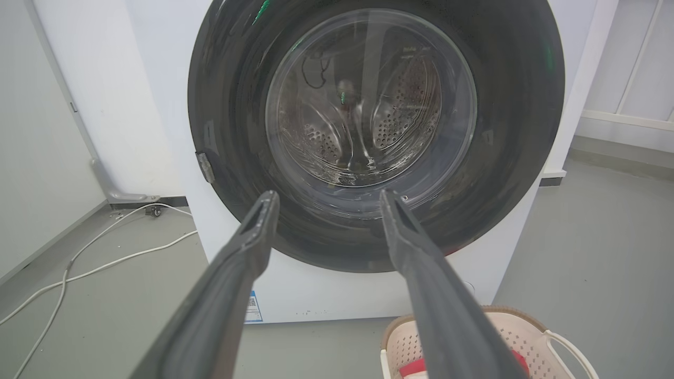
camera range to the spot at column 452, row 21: 30.7 cm
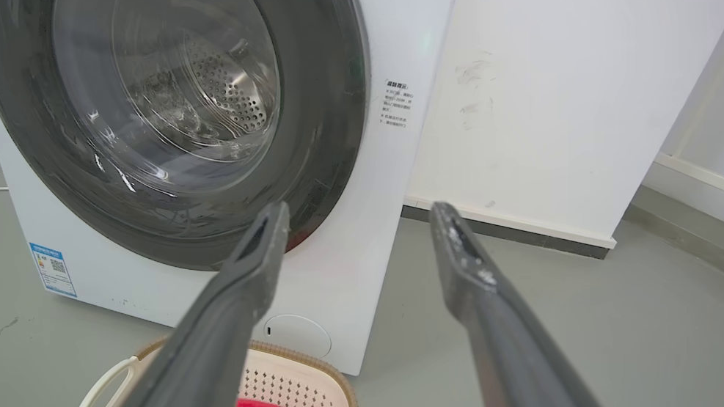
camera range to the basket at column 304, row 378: 52.3 cm
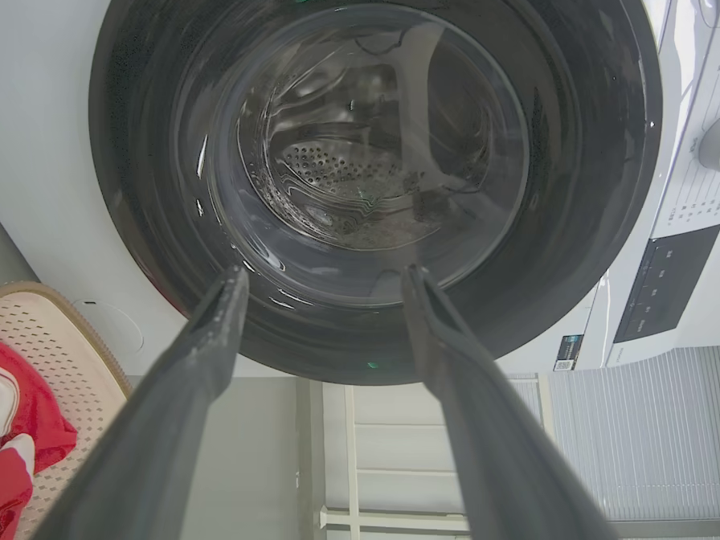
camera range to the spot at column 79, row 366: 48.7 cm
